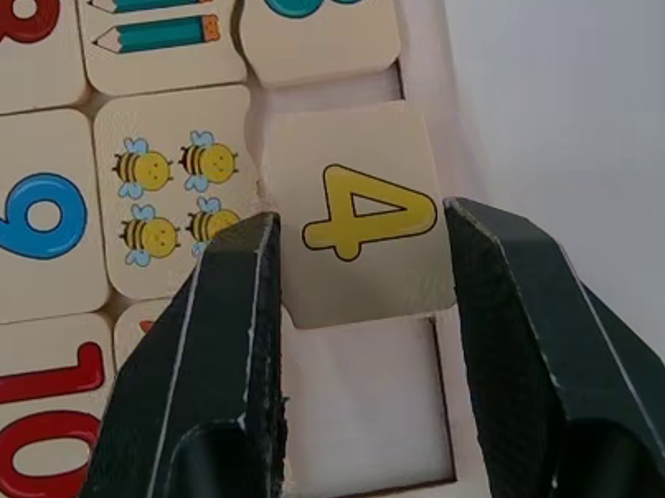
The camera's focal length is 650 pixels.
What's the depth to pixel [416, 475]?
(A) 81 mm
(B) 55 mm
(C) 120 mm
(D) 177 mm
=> C
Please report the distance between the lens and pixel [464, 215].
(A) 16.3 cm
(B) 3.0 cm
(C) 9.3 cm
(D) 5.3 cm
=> C
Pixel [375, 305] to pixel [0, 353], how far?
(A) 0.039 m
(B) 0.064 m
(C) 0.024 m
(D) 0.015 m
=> B
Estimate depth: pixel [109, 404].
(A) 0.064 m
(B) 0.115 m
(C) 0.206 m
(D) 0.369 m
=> A
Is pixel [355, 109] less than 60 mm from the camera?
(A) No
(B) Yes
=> A
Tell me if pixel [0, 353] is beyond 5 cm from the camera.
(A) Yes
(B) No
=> A
